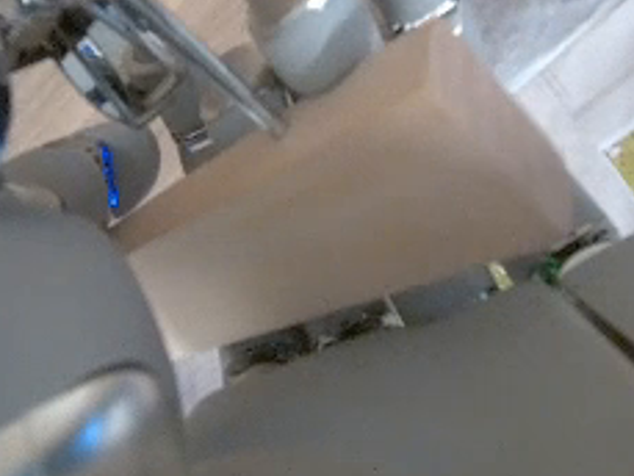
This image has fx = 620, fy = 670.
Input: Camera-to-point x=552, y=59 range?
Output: About 38.9 cm.
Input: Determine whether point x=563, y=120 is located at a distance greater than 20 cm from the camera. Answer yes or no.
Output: Yes
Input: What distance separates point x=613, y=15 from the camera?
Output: Its depth is about 36.3 cm.
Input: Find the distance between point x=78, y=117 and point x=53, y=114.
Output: About 1.7 cm apart.
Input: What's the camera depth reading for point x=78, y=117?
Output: I'd say 37.8 cm.
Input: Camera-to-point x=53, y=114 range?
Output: 36.4 cm, roughly.
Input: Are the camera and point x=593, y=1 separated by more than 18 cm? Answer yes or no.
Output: Yes
